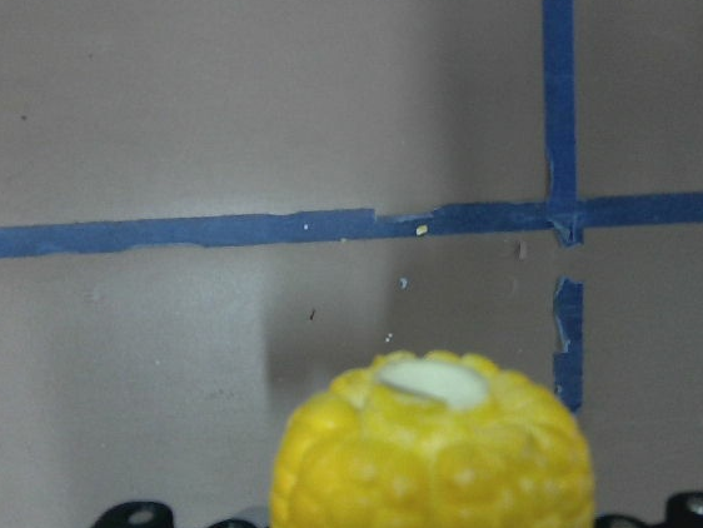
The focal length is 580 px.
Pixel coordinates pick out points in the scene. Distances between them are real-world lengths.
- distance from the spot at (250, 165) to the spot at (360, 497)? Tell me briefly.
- roughly 12.3cm
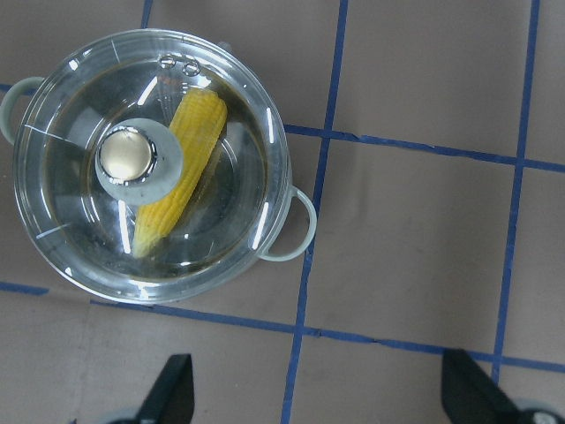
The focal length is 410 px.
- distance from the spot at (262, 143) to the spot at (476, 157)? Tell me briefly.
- roughly 27.9cm
